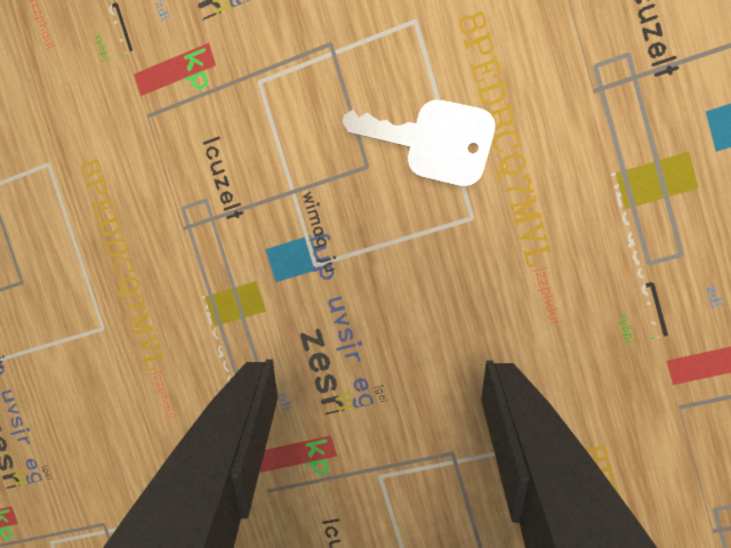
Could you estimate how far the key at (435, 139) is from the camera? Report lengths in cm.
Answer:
17.5 cm
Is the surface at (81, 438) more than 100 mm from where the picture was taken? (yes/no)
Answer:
Yes
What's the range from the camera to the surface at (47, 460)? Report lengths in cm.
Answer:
22.3 cm
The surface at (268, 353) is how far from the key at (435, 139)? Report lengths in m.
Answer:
0.103 m
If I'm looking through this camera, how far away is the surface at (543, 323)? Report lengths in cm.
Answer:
17.8 cm
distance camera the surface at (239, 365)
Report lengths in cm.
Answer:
20.1 cm
